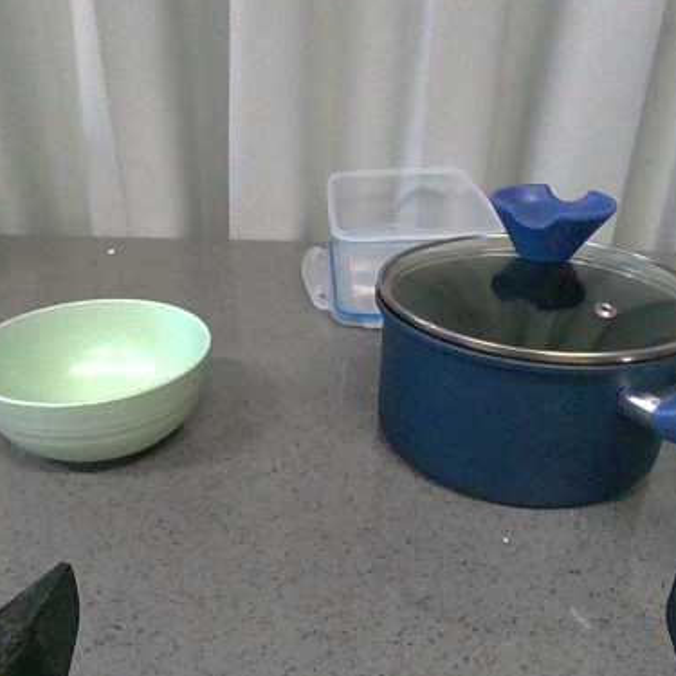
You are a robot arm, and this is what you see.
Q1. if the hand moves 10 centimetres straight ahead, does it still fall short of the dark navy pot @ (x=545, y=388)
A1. Yes

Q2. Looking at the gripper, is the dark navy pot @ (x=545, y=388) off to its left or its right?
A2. right

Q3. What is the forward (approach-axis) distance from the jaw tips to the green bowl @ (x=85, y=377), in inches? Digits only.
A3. 12.8

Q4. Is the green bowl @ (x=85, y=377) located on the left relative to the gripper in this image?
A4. Yes

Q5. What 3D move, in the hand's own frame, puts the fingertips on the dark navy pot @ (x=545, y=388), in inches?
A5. right: 3.9, down: 2.9, forward: 8.1

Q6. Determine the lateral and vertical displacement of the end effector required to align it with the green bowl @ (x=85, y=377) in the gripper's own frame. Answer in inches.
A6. left: 5.6, down: 5.1

